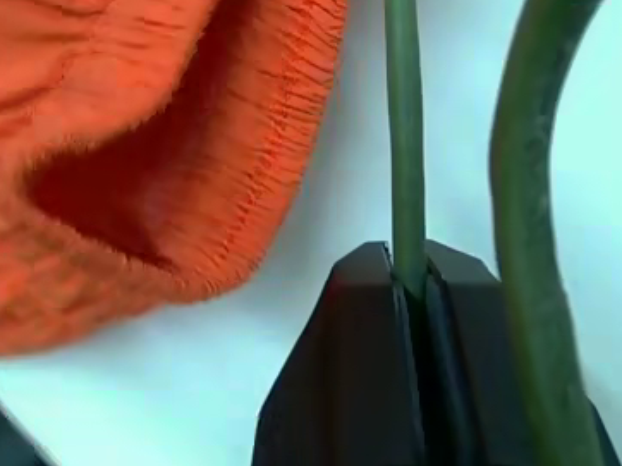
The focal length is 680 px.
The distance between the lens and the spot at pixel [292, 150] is 117 millimeters.
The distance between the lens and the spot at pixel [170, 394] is 152 millimeters.
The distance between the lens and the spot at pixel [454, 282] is 74 millimeters.
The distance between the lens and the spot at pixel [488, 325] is 68 millimeters.
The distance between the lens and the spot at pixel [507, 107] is 51 millimeters.
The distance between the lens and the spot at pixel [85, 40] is 120 millimeters.
